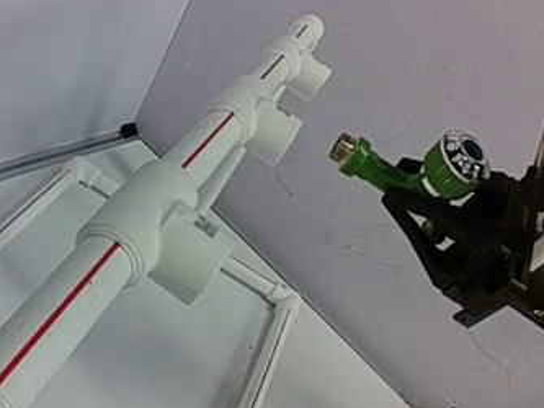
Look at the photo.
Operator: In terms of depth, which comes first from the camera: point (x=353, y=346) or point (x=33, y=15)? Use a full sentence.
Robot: Of point (x=33, y=15) and point (x=353, y=346), the one nearer the lens is point (x=33, y=15).
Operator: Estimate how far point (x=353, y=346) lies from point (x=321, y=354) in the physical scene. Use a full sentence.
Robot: Taking depth into account, point (x=321, y=354) and point (x=353, y=346) are 92 millimeters apart.
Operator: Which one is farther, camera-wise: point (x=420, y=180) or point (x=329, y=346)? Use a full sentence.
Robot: Comparing how far point (x=420, y=180) and point (x=329, y=346) are from the camera, the farther is point (x=329, y=346).
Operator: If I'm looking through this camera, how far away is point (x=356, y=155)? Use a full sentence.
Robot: From the lens, point (x=356, y=155) is about 356 millimeters away.
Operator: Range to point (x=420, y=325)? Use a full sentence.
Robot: From where the picture was taken, point (x=420, y=325) is about 822 millimeters away.
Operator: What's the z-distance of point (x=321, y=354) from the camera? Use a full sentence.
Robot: From the viewpoint of this photo, point (x=321, y=354) is 813 millimeters away.
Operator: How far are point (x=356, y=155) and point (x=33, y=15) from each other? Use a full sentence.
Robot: From point (x=356, y=155) to point (x=33, y=15) it is 490 millimeters.
